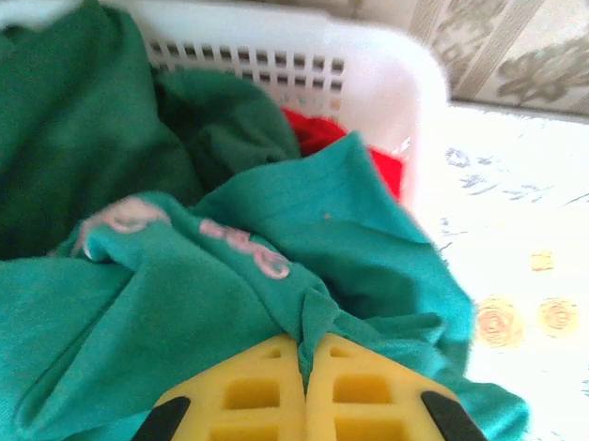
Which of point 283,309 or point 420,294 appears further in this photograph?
point 420,294

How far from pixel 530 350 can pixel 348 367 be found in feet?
0.745

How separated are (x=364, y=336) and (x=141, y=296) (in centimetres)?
5.9

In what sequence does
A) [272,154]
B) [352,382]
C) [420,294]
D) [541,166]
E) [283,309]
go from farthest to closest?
[541,166]
[272,154]
[420,294]
[283,309]
[352,382]

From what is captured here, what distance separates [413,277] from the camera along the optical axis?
0.411ft

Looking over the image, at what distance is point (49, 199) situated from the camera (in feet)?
0.474

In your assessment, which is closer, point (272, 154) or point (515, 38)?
point (272, 154)

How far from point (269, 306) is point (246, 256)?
0.018 metres

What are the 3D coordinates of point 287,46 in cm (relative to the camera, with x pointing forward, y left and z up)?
(18.5, 0.3, 8.9)

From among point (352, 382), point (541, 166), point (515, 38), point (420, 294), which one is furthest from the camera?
point (541, 166)

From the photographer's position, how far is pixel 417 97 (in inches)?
6.62

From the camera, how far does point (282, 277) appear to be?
0.102 metres

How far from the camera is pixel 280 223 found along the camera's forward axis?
0.434 feet

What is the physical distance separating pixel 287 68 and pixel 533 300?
22.0cm

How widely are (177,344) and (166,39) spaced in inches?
6.82

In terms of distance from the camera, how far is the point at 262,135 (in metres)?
0.152

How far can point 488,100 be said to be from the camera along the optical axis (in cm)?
29.2

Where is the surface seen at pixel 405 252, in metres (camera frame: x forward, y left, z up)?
(0.128, -0.039, -0.011)

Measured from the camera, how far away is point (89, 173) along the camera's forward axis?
150 mm

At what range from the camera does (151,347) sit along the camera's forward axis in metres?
0.089

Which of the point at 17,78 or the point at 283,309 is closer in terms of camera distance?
the point at 283,309

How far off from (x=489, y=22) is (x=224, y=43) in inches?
6.37

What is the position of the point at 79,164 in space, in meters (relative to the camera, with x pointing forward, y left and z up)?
(0.149, 0.088, 0.023)
